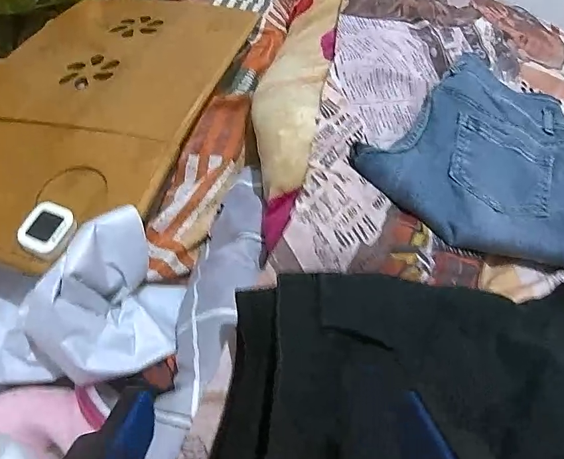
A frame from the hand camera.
foreground pick, the point at (130,175) vs the point at (264,107) = The point at (130,175).
the point at (396,1) z-depth = 54.3 centimetres.
distance from camera to the point at (10,115) = 38.3 centimetres.
the point at (85,179) z-depth = 33.9 centimetres.
viewer distance to the point at (286,433) = 16.0 centimetres.
distance camera to the point at (176,424) = 20.9 centimetres.
the point at (10,115) to the point at (264,107) dist = 29.2 centimetres.
spatial distance the point at (176,424) to the point at (130,175) = 22.5 centimetres.
